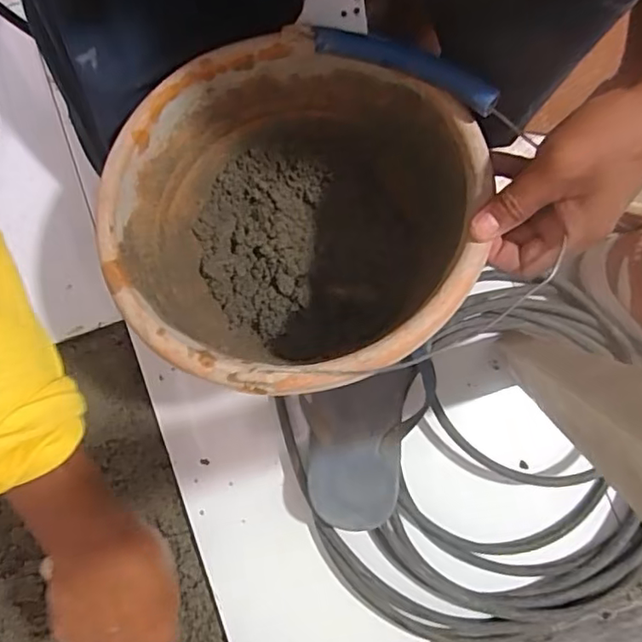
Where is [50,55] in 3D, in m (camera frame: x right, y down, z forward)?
(-0.225, -0.221, 0.463)

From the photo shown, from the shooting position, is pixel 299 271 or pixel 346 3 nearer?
pixel 299 271

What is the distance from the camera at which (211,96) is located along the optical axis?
0.454m

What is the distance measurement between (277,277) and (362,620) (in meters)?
0.343

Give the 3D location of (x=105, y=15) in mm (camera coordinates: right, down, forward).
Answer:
(-164, -232, 424)

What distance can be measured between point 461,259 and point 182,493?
36.3cm

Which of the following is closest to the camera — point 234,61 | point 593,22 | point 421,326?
point 593,22

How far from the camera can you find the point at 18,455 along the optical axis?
1.099 feet

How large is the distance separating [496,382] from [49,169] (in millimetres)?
528

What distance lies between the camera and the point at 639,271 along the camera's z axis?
0.530 meters

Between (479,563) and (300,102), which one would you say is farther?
(479,563)

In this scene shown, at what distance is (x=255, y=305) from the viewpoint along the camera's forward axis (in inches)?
22.32

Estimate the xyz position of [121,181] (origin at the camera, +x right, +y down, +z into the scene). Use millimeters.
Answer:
(-155, -108, 435)

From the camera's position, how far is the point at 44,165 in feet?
1.983

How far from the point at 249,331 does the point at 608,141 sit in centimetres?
35.1

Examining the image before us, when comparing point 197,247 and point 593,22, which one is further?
point 197,247

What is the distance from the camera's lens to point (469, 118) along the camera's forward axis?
1.310 feet

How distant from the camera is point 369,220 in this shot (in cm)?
56.2

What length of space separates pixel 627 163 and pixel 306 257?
310 mm

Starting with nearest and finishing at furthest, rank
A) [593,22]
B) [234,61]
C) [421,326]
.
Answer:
[593,22] → [421,326] → [234,61]

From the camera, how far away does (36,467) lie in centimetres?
34.0

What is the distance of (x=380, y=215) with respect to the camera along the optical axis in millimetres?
560

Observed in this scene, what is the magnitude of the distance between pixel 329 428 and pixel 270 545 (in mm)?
133
